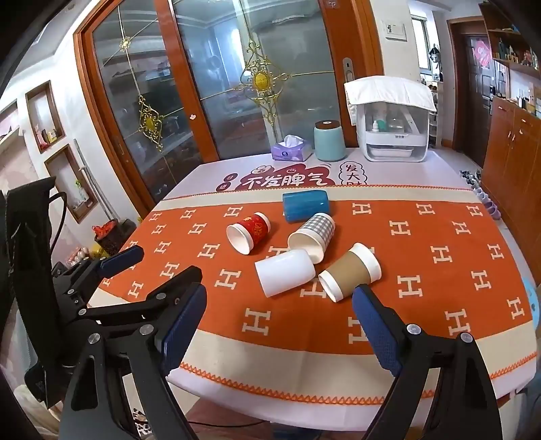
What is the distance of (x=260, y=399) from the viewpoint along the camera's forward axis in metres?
0.229

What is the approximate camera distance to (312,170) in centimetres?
68.8

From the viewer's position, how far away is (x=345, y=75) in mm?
611

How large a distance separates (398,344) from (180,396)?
359 mm

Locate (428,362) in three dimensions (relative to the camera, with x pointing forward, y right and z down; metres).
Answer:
(0.051, 0.055, 0.049)

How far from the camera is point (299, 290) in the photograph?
362 mm

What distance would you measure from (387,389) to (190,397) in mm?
304

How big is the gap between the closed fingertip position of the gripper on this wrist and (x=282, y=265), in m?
0.213

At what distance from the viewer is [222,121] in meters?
0.855

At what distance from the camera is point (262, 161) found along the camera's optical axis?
2.740 feet

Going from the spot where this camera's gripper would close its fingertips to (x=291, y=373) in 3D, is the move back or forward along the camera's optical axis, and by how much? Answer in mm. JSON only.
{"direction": "forward", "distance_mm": 125}

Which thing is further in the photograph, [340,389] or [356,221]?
[356,221]

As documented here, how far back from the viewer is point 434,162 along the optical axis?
0.602m

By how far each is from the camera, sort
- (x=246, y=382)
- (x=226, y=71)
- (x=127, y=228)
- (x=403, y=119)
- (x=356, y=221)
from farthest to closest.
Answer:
(x=127, y=228) → (x=226, y=71) → (x=403, y=119) → (x=356, y=221) → (x=246, y=382)

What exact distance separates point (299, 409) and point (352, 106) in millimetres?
896

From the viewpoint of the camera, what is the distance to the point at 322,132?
64.9 cm

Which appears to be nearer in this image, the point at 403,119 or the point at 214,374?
the point at 214,374

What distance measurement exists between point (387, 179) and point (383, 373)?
0.535m

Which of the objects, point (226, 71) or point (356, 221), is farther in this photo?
point (226, 71)

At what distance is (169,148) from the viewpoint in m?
1.046

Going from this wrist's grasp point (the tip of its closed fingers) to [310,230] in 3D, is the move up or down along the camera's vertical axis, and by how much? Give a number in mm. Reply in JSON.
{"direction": "up", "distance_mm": 40}

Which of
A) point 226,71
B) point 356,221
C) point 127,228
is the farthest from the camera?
point 127,228

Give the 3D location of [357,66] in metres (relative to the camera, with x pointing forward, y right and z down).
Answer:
(0.566, 0.297, -0.640)

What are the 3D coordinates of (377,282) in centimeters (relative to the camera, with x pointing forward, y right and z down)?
(33.6, 17.5, 8.9)

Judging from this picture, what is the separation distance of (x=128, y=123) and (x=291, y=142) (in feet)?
3.542

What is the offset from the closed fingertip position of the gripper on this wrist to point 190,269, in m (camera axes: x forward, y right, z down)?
(0.023, -0.072, -0.007)

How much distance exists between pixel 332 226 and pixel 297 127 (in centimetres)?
63.1
